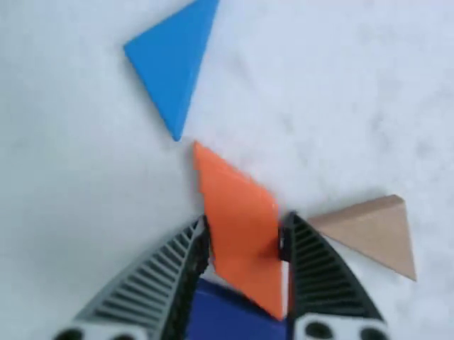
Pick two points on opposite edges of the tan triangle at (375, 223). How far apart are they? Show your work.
Physical size ≈ 2.2 cm
Edge pixels: (360, 253), (389, 196)
Apparent size = √((389 - 360)² + (253 - 196)²) = 64 px
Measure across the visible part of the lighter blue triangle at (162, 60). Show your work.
Physical size ≈ 2.2 cm
Edge pixels: (124, 50), (198, 70)
Apparent size = √((198 - 124)² + (70 - 50)²) = 77 px
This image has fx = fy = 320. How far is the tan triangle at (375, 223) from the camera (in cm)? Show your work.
Distance = focal length × physical size / apparent size = 320 × 2.2 / 64 = 11.0 cm
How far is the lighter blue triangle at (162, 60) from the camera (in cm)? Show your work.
Distance = focal length × physical size / apparent size = 320 × 2.2 / 77 = 9.1 cm
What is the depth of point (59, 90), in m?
0.10
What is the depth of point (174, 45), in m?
0.09
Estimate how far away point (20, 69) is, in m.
0.10
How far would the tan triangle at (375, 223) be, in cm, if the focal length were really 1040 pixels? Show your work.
Distance = focal length × physical size / apparent size = 1040 × 2.2 / 64 = 35.8 cm
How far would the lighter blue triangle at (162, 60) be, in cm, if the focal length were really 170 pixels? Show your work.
Distance = focal length × physical size / apparent size = 170 × 2.2 / 77 = 4.9 cm
